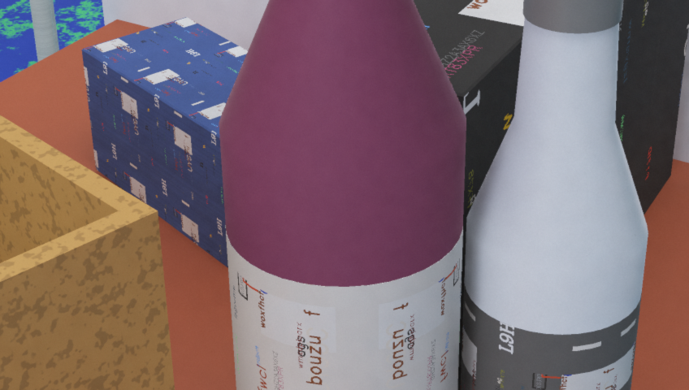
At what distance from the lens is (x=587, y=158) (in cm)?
43.3

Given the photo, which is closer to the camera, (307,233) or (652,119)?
(307,233)

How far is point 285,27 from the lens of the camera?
397 millimetres

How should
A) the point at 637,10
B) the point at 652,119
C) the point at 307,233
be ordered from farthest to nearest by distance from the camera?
the point at 652,119
the point at 637,10
the point at 307,233

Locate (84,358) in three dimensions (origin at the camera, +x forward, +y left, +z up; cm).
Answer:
(41.6, 7.7, -4.9)

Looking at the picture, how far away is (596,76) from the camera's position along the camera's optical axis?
16.64 inches

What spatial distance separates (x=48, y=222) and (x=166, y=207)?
27.5 cm

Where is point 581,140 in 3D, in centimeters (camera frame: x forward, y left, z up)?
(43.1, -7.3, 1.7)

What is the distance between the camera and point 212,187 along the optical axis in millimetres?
680

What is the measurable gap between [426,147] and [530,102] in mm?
47

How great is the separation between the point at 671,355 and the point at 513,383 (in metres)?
0.188

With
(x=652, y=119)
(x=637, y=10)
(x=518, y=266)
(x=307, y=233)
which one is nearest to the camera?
(x=307, y=233)

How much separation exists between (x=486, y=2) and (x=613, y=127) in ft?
0.347

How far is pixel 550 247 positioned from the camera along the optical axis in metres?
0.438

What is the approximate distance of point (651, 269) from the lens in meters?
0.690

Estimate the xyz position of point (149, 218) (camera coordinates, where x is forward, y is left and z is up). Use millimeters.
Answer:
(413, 58, -7)

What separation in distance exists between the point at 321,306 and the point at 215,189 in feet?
0.879

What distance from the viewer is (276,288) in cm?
42.1

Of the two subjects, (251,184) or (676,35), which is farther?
(676,35)

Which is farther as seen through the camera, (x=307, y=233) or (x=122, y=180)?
(x=122, y=180)

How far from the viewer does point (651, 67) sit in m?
0.674

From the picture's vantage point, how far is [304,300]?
0.419 m
